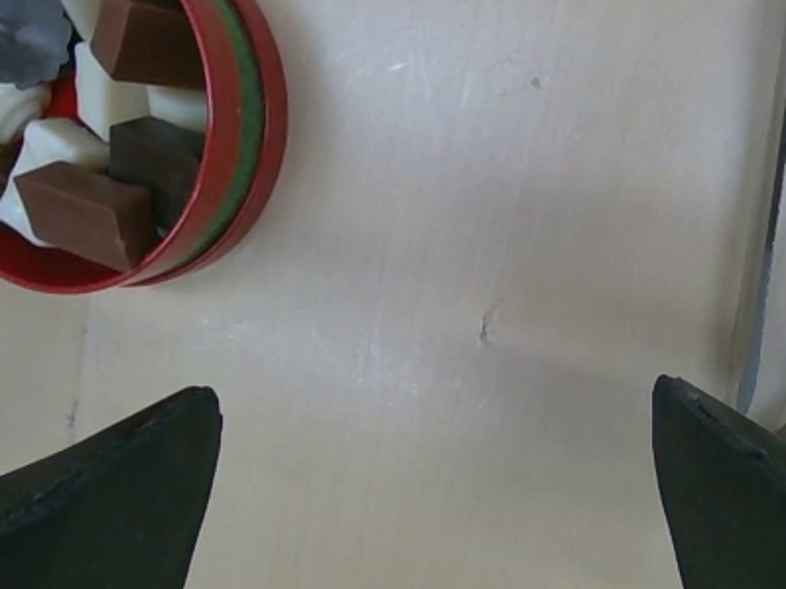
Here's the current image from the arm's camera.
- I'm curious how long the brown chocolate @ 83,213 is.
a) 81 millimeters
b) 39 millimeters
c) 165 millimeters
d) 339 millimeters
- b) 39 millimeters
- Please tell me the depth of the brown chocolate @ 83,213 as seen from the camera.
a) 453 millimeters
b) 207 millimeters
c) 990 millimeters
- b) 207 millimeters
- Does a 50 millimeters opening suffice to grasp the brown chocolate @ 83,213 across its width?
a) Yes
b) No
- a) Yes
